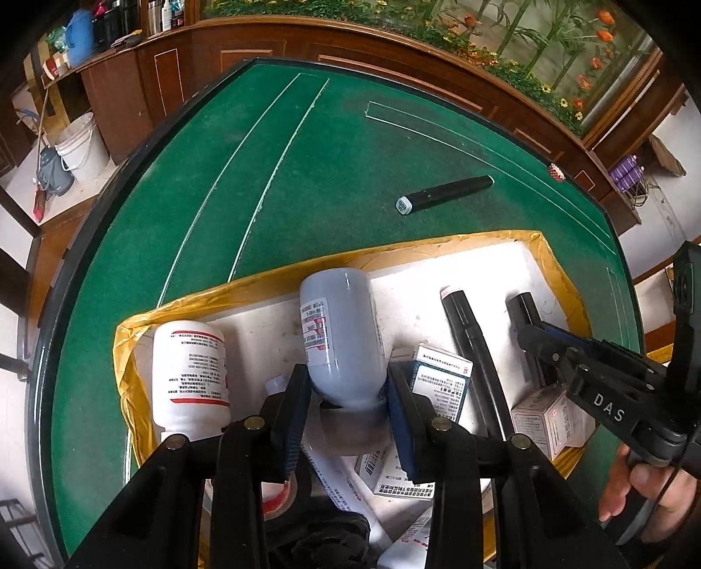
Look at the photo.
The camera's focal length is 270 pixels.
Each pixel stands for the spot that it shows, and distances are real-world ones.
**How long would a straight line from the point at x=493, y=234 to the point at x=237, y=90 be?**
34.1 centimetres

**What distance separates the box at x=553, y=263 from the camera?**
17.1 centimetres

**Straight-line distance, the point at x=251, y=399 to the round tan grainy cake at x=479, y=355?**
I don't see any round tan grainy cake in this image.

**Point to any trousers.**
I don't see any trousers in this image.

